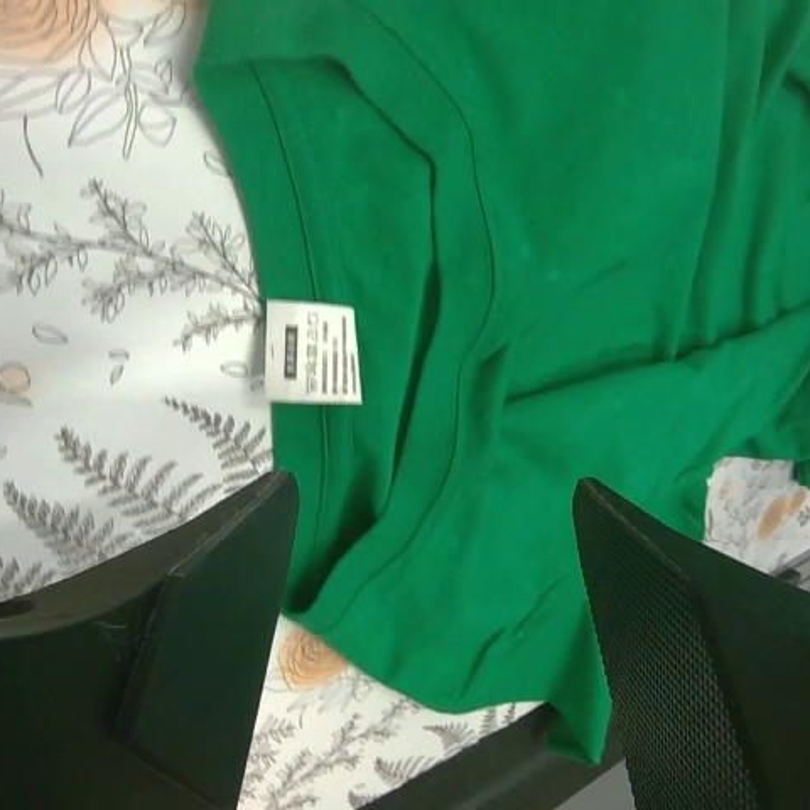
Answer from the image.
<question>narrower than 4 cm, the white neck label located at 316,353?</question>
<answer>Yes.</answer>
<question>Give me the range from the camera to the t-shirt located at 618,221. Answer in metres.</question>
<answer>Around 0.247 m.</answer>
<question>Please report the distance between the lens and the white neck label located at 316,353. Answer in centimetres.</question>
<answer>Around 20.4 cm.</answer>
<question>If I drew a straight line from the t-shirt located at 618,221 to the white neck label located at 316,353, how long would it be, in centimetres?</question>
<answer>Around 12.5 cm.</answer>
